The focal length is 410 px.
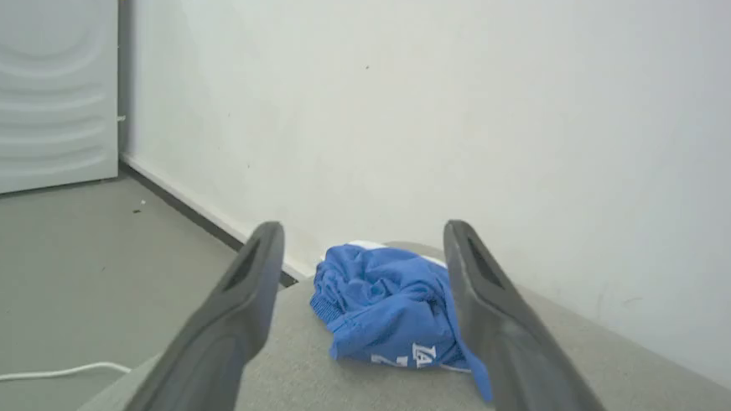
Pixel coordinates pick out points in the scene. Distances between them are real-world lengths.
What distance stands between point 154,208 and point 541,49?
1.231m

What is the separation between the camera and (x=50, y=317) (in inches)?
34.40

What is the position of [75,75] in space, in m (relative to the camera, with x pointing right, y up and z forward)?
(-0.817, 0.366, 1.152)

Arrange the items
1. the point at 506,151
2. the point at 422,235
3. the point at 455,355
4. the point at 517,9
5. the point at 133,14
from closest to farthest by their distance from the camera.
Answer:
the point at 455,355 < the point at 517,9 < the point at 506,151 < the point at 422,235 < the point at 133,14

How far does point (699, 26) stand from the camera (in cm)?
47.1

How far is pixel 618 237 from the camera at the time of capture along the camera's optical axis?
586 mm

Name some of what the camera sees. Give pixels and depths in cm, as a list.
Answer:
- white appliance [12,34]: 100.4 cm
- garment [385,306]: 33.6 cm

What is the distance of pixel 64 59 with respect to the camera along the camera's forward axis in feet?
3.653

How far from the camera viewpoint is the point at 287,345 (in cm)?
38.5

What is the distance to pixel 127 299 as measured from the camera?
973 mm

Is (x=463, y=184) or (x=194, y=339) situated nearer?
(x=194, y=339)

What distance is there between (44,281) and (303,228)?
0.599 m

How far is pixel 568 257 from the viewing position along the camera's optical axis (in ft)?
2.082

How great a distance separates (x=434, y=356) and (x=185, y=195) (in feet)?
3.655

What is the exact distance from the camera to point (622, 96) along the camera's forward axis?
540 mm

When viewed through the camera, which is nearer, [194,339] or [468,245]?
[194,339]

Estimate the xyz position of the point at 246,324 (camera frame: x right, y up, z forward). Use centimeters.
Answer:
(-2.2, -2.2, 7.9)

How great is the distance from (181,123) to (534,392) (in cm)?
129.1
